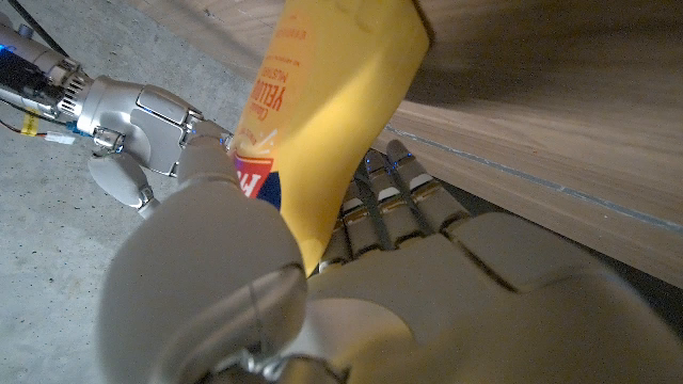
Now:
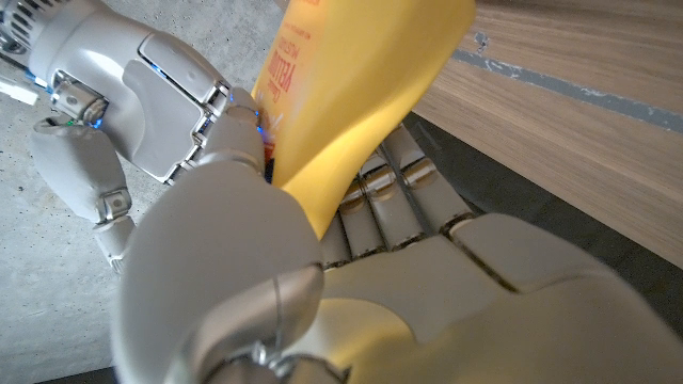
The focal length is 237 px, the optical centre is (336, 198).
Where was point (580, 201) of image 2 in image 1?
[508, 207]
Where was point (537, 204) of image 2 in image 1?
[483, 213]
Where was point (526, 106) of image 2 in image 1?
[432, 153]
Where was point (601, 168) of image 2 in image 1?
[497, 187]
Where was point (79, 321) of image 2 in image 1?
out of view
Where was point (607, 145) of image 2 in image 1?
[486, 175]
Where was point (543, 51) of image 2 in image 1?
[416, 129]
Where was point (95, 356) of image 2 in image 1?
out of view
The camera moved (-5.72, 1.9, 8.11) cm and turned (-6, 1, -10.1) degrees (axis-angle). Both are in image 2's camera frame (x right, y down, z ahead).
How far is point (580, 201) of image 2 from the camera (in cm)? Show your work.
Match in image 1: (508, 207)
Lens distortion: small
With the camera's turn undone = (508, 207) rotated by (6, -1, 10.1) degrees = (499, 212)
Parallax in x = 499 - 580 = -81 px
Pixels from centre = 499 - 336 = 163 px
Depth = (focal length * move right - pixels from centre * move ahead) / parallax = (237 * (-5.72) - 163 * 8.11) / (-81) = (-1355.64 - 1321.93) / (-81) = -2677.57 / (-81) = 33.1 cm
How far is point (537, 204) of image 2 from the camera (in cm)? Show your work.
Match in image 1: (483, 213)
Lens distortion: small
With the camera's turn undone = (483, 213) rotated by (6, -1, 10.1) degrees = (474, 213)
Parallax in x = 474 - 537 = -63 px
Pixels from centre = 474 - 336 = 138 px
Depth = (focal length * move right - pixels from centre * move ahead) / parallax = (237 * (-5.72) - 138 * 8.11) / (-63) = (-1355.64 - 1119.18) / (-63) = -2474.82 / (-63) = 39.3 cm
